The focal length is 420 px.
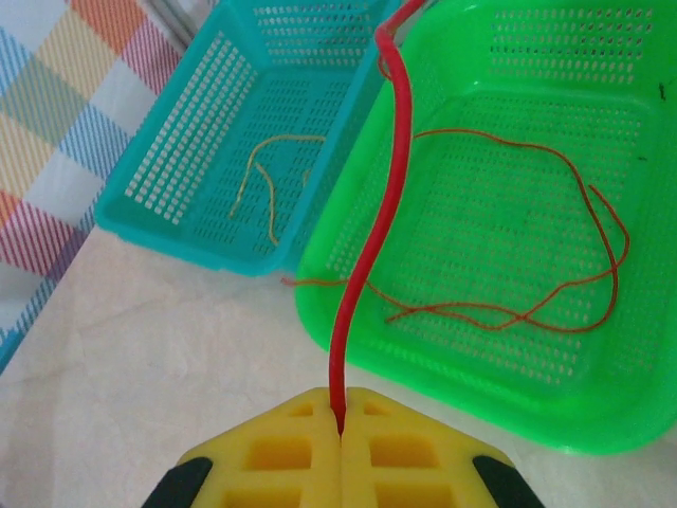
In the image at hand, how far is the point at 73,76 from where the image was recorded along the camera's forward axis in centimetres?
59.5

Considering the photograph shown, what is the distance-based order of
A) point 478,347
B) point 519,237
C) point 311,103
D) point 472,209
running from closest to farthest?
1. point 478,347
2. point 519,237
3. point 472,209
4. point 311,103

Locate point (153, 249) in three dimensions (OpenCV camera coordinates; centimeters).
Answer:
(-17.6, -0.6, 40.7)

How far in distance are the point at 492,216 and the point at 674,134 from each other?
0.500 ft

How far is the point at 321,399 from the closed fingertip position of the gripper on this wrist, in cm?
1.1

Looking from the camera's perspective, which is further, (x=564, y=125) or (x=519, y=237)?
(x=564, y=125)

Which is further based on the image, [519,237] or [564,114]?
[564,114]

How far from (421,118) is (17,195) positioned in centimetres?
55.1

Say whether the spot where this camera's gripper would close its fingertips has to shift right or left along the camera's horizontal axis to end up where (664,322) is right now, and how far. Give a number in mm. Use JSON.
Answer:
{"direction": "right", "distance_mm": 200}

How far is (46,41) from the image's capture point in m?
0.556

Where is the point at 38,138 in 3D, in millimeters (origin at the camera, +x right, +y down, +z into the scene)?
(-413, -164, 576)

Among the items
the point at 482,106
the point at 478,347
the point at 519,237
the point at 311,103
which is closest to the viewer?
the point at 478,347

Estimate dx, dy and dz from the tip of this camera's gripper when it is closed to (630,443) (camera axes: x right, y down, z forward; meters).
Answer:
(0.162, 0.069, 0.134)

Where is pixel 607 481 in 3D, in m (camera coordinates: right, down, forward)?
(0.198, 0.163, 0.298)

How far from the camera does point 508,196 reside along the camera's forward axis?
0.404 m

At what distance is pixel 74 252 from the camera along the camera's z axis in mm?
659

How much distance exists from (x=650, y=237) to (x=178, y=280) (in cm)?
48.0

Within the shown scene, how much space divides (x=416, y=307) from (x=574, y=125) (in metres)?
0.241

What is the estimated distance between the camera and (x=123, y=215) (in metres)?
0.471

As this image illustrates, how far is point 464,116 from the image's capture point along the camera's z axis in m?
0.456

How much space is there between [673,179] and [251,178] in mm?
427

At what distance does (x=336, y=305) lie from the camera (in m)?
0.349

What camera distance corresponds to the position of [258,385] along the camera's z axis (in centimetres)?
42.2

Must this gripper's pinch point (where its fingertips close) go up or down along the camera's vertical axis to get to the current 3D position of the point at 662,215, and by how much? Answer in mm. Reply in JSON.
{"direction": "up", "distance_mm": 65}

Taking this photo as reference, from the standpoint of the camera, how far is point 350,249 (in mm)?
378

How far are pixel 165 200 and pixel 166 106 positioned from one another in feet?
0.371

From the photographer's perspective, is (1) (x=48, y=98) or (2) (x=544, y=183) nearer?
(2) (x=544, y=183)
